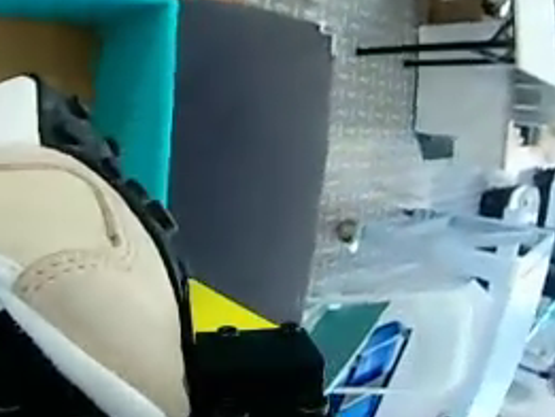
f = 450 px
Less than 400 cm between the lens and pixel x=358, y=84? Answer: yes
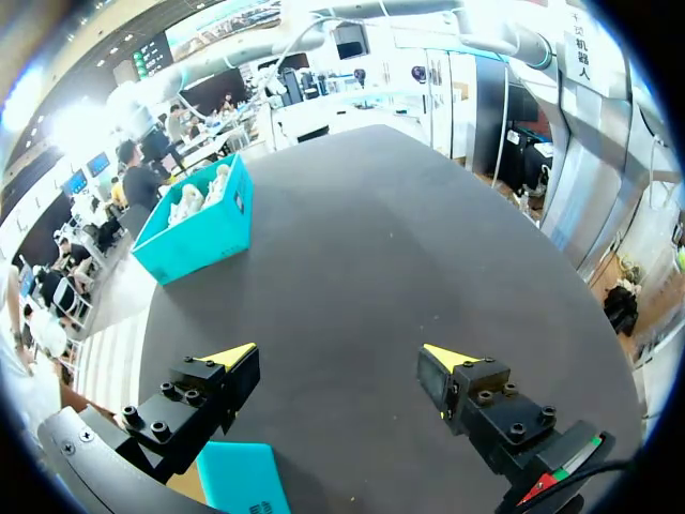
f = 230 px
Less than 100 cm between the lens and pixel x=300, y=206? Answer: yes
